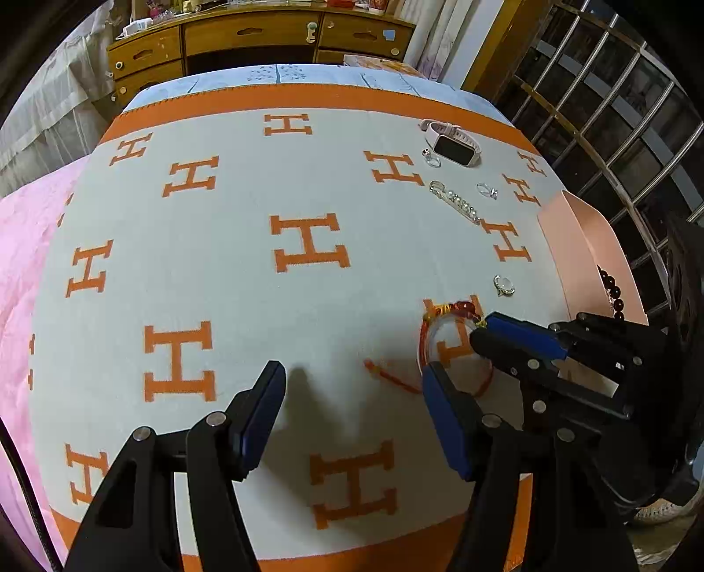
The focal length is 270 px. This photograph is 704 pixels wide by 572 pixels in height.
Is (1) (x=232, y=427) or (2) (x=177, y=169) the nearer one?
(1) (x=232, y=427)

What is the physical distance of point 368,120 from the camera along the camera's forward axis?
250 millimetres

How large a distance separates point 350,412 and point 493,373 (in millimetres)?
99

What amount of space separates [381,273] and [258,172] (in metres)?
0.126

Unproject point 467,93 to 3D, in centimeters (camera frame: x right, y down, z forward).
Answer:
(23.7, -41.8, 39.5)

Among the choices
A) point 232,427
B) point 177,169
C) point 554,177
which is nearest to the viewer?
point 232,427

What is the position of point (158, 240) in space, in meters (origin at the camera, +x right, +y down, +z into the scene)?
(-0.133, -0.040, 0.150)

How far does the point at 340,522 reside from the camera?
0.108 m

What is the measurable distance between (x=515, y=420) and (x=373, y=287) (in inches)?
5.33

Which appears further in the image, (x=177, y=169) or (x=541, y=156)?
(x=541, y=156)

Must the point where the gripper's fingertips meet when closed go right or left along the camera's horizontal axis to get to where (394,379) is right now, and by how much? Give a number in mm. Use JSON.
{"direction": "right", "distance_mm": 25}

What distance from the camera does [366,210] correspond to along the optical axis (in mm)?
191

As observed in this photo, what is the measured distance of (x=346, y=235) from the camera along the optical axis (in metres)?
0.179

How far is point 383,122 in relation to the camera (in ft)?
0.830

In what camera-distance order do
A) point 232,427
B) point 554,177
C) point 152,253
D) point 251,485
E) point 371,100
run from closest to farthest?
1. point 232,427
2. point 251,485
3. point 152,253
4. point 371,100
5. point 554,177

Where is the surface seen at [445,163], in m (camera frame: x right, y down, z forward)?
(0.097, -0.139, 0.241)

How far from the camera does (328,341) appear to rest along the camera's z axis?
148mm

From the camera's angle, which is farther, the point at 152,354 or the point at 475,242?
the point at 475,242

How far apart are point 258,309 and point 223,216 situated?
0.246 ft

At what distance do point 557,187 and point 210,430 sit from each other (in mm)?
481

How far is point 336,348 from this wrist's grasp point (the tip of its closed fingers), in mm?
20

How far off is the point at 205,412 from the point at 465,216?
0.238 m

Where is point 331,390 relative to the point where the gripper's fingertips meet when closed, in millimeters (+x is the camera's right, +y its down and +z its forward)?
(-10, 14, 7)

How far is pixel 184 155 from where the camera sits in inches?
7.32

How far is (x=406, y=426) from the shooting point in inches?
5.36

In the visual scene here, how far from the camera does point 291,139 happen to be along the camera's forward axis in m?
0.213

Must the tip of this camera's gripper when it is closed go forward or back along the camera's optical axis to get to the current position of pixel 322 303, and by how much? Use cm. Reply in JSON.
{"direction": "forward", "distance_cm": 2.5}
